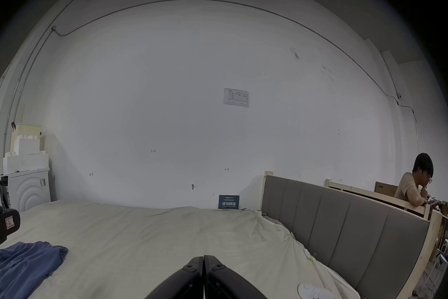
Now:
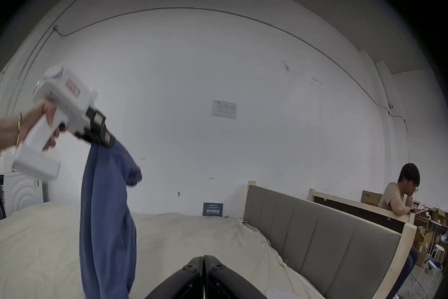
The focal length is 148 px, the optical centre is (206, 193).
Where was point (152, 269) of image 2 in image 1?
[170, 270]
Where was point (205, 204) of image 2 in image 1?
[220, 196]
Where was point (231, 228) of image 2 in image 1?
[250, 220]
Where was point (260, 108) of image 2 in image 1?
[273, 96]
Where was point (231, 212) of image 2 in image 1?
[248, 204]
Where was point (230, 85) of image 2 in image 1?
[241, 73]
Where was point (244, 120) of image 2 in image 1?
[258, 108]
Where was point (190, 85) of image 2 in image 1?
[199, 73]
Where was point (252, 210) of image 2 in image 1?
[270, 201]
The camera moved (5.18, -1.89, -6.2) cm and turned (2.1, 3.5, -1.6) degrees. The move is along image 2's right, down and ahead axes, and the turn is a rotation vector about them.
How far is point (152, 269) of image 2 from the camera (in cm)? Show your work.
Same point in image 1: (170, 270)
Lens distortion: too large to triangulate
Depth ≈ 50.6 cm
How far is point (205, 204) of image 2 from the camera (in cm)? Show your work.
Same point in image 1: (220, 196)
Lens distortion: small
Without the rotation = (220, 196) rotated by (-2.1, -3.5, 1.6) degrees = (211, 202)
Parallax in x = 211 - 205 = 6 px, too small to triangulate
Depth ≈ 129.9 cm
